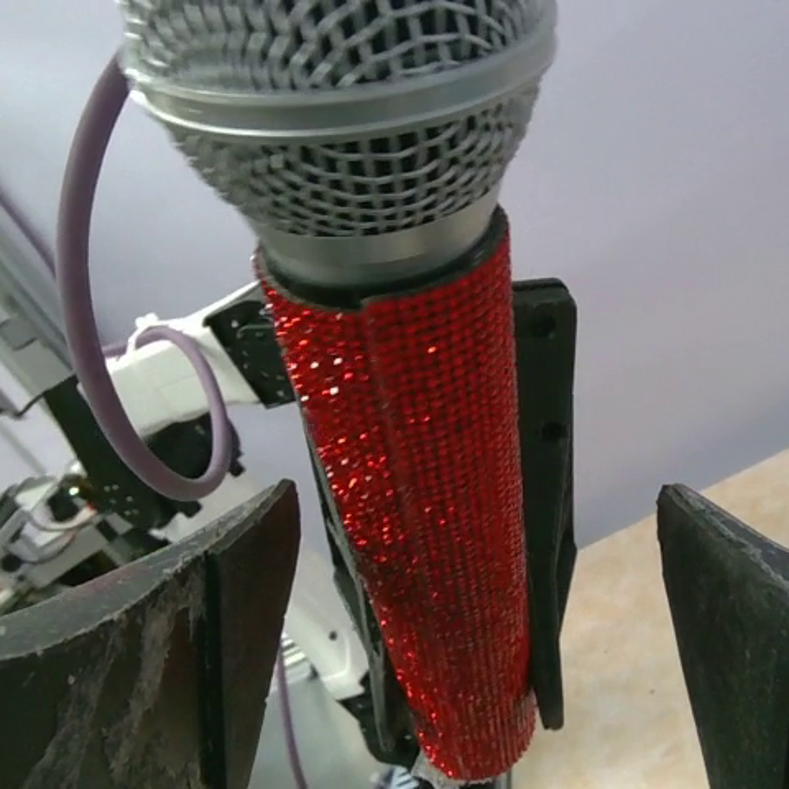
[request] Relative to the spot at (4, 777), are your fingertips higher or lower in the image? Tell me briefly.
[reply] In the image, the fingertips appear higher than the spot at (4, 777).
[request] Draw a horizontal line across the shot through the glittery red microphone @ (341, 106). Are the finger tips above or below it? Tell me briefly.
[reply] The finger tips appear below the glittery red microphone @ (341, 106) in the shot.
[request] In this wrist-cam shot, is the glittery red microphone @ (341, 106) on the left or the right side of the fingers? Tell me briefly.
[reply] My answer: left.
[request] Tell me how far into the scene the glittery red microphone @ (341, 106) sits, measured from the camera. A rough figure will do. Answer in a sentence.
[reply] I'd estimate 7 centimeters.
